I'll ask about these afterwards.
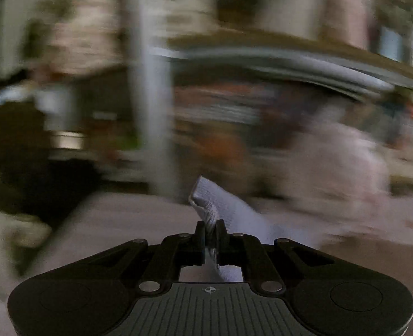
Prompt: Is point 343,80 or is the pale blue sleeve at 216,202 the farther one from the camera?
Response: point 343,80

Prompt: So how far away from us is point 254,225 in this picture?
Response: around 17.9 centimetres

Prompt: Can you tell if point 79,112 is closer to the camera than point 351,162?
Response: no

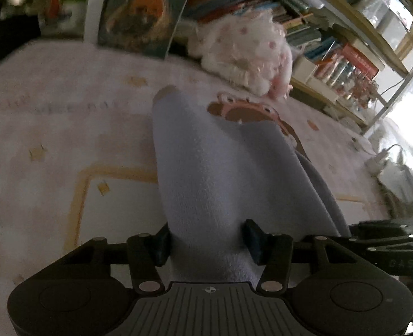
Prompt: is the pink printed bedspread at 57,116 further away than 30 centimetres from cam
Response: no

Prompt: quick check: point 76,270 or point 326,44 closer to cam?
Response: point 76,270

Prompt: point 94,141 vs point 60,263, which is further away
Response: point 94,141

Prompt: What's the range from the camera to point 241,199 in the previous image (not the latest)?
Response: around 38.2 centimetres

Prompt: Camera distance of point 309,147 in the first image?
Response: around 34.3 centimetres

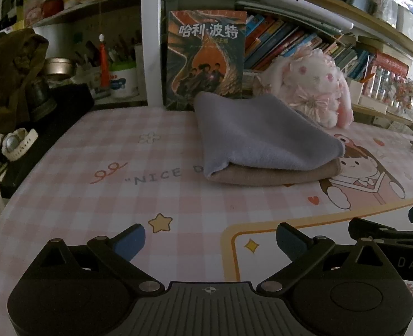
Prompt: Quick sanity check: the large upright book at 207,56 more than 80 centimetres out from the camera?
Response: no

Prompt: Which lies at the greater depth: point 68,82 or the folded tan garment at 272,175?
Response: point 68,82

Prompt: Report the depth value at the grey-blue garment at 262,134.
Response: around 26.6 centimetres

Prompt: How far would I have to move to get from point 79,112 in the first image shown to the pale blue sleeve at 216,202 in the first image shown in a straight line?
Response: around 71.0 centimetres

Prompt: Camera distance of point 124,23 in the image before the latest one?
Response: around 32.8 centimetres

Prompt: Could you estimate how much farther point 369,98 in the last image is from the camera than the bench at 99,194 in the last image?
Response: around 23.6 centimetres

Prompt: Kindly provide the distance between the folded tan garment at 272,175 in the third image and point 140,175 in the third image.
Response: around 17.1 centimetres

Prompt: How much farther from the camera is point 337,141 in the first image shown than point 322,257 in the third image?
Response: 24.1 centimetres

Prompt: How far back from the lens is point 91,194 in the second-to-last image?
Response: around 17.9 centimetres

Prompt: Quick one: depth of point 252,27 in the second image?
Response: around 33.3 centimetres

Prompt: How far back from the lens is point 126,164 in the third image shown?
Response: around 29.2 centimetres

